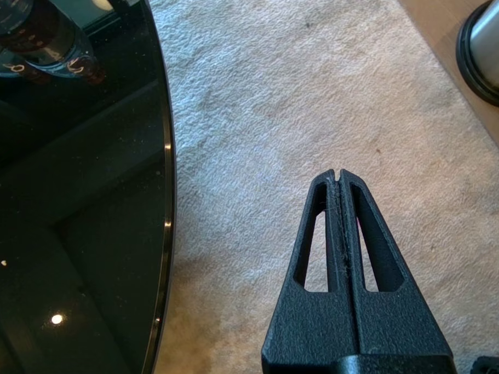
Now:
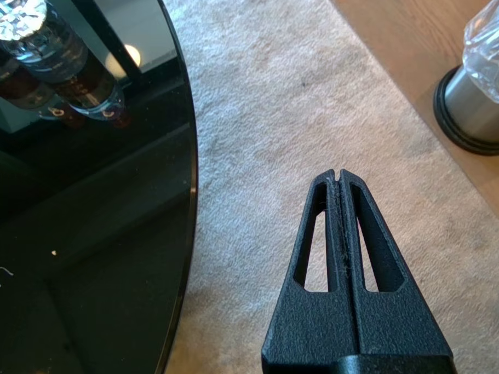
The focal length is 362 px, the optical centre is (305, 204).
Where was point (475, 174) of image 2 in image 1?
[497, 130]
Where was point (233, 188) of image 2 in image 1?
[230, 147]
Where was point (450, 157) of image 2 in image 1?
[471, 111]
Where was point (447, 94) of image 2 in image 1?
[473, 36]
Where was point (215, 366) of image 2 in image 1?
[217, 333]
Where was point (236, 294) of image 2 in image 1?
[236, 260]
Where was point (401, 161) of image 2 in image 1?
[416, 116]
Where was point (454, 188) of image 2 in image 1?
[474, 147]
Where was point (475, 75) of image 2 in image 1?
out of view
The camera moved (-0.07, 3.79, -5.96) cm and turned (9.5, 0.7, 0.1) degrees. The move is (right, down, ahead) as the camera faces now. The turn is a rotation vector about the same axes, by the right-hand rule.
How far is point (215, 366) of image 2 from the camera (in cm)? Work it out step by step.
Same point in image 1: (217, 333)
Lens distortion: small
With the camera's turn undone = (217, 333) rotated by (-9.5, -0.7, -0.1) degrees = (205, 406)
Disparity in y = 406 - 366 = 40 px
Pixels from centre = 406 - 204 = 202 px
Depth = (focal length * move down - pixels from centre * move ahead) / disparity = (362 * 3.79 - 202 * (-5.96)) / 40 = (1371.98 - (-1203.92)) / 40 = 2575.9 / 40 = 64.4 cm
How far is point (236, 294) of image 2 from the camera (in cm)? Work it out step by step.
Same point in image 1: (236, 260)
Lens distortion: small
With the camera's turn undone = (236, 260) rotated by (-9.5, -0.7, -0.1) degrees = (229, 324)
Disparity in y = 324 - 294 = 30 px
Pixels from centre = 324 - 204 = 120 px
Depth = (focal length * move down - pixels from centre * move ahead) / disparity = (362 * 3.79 - 120 * (-5.96)) / 30 = (1371.98 - (-715.2)) / 30 = 2087.18 / 30 = 69.6 cm
